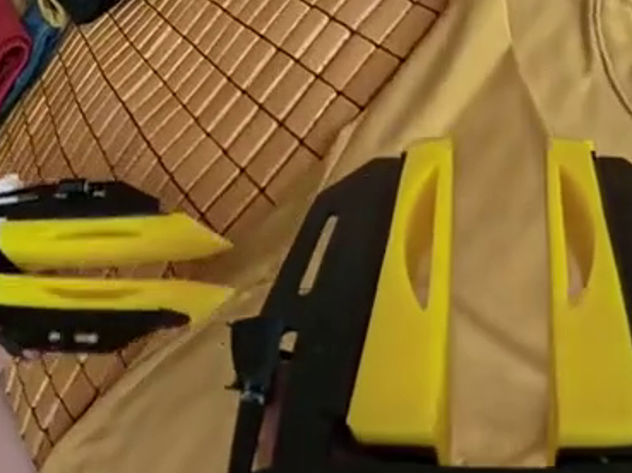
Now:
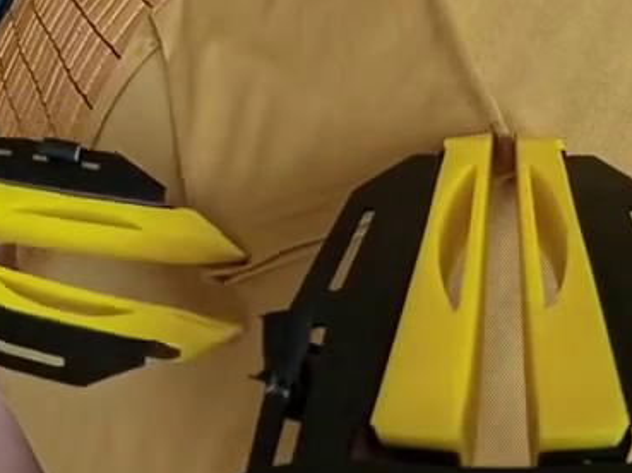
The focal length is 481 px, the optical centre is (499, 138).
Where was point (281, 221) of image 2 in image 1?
hidden
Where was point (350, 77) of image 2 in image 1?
[473, 310]
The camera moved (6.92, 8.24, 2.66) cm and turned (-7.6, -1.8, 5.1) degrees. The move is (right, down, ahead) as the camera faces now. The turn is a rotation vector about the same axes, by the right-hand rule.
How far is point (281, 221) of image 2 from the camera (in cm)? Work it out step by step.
Match in image 1: hidden, so can't triangulate
Depth ≈ 19.7 cm
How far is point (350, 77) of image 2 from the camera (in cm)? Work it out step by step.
Match in image 1: (473, 310)
Lens distortion: small
Without the rotation = (473, 310) rotated by (7.6, 1.8, -5.1) degrees = (501, 242)
Disparity in y = 242 - 77 = 165 px
Pixels from centre = 242 - 138 = 104 px
Depth = (focal length * move down - pixels from centre * move ahead) / disparity = (481 * 8.24 - 104 * 2.66) / 165 = (3963.44 - 276.64) / 165 = 3686.8 / 165 = 22.3 cm
